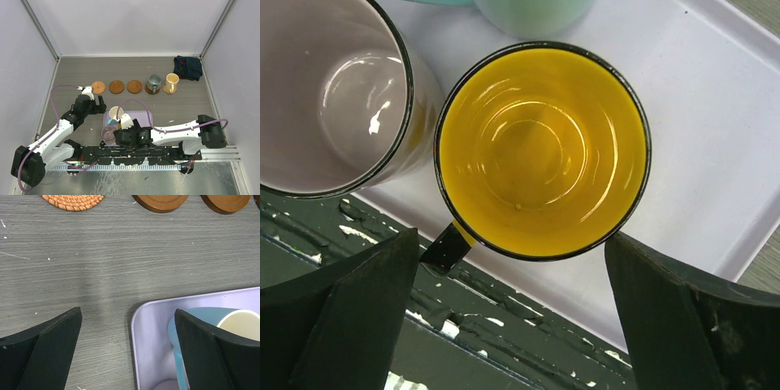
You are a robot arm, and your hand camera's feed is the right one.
Q: Which of these is closer to the viewer: the orange-yellow cup at pixel x=540, y=150 or point x=714, y=210?
A: the orange-yellow cup at pixel x=540, y=150
Q: Relative to the camera, is point x=760, y=133 nearer than point x=281, y=346? Return a boolean.
A: false
Q: Estimate the camera's range to point x=285, y=271.
A: 0.222 meters
